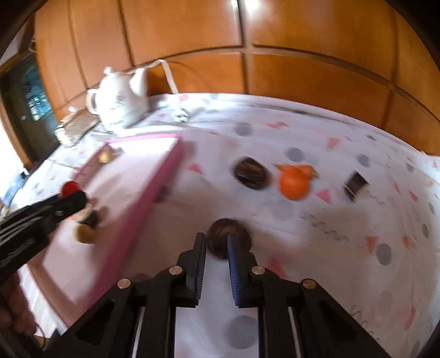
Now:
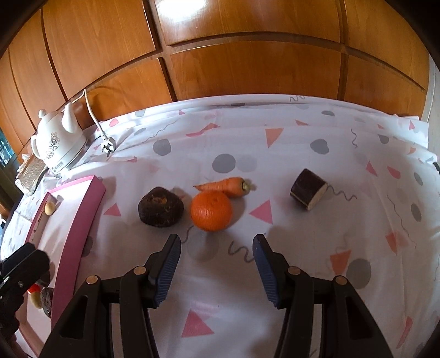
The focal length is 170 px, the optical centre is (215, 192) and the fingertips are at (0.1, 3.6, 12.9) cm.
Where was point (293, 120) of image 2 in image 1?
[344, 136]
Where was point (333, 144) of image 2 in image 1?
[373, 162]
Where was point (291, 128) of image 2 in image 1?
[344, 141]
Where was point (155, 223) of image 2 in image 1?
[249, 184]
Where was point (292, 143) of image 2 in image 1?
[344, 153]
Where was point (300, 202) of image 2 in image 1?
[351, 194]
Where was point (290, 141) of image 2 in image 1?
[342, 151]
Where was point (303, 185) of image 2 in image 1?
[355, 181]
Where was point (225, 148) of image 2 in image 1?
[295, 143]
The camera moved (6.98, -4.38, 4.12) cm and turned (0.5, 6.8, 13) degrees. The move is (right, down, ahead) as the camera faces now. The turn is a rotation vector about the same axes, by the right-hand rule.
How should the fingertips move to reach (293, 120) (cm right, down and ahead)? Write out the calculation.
Same point in image 1: (344, 136)
Lens distortion: too large to triangulate
Estimated depth ≈ 26.0 cm
Right of the camera ≈ 13.9 cm
Down from the camera ≈ -12.8 cm
Offset = (right, down, depth) - fingertips = (13.9, -12.8, 26.0) - (0.1, 3.6, 12.9) = (13.8, -16.4, 13.1) cm
Would closing now pinch that exact spot? no
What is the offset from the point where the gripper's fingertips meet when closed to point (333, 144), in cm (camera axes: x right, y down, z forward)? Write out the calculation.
Same point in image 1: (373, 162)
Lens distortion: too large to triangulate
Estimated depth ≈ 19.5 cm
Right of the camera ≈ 17.0 cm
Down from the camera ≈ -6.9 cm
Offset = (right, down, depth) - fingertips = (17.0, -6.9, 19.5) - (0.1, 3.6, 12.9) = (16.9, -10.5, 6.6) cm
Would closing now pinch that exact spot? no
